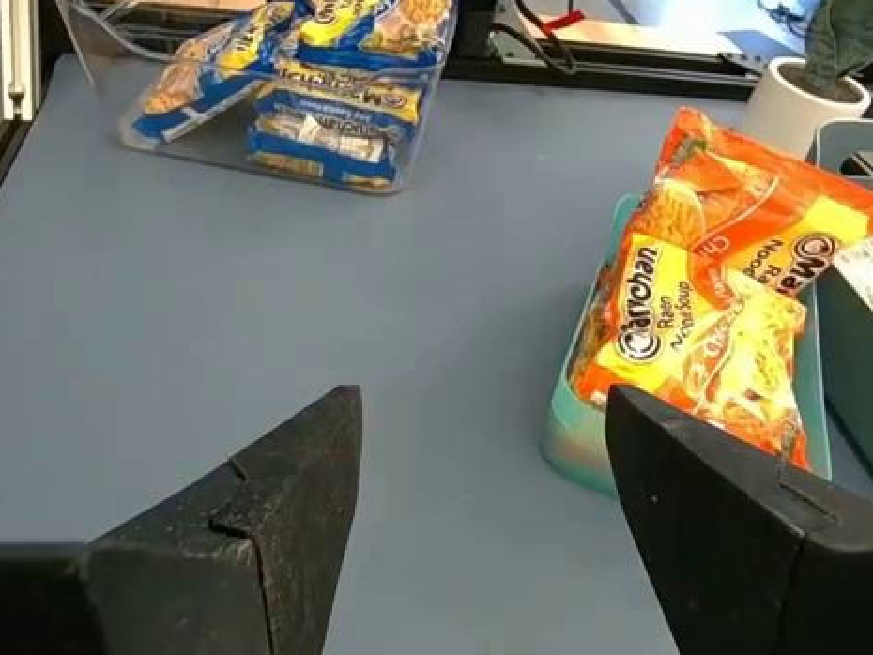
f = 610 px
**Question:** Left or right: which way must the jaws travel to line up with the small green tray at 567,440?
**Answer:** right

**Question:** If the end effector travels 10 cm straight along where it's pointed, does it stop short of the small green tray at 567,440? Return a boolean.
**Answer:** true

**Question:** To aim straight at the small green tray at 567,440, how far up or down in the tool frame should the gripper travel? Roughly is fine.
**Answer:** down by 11 cm

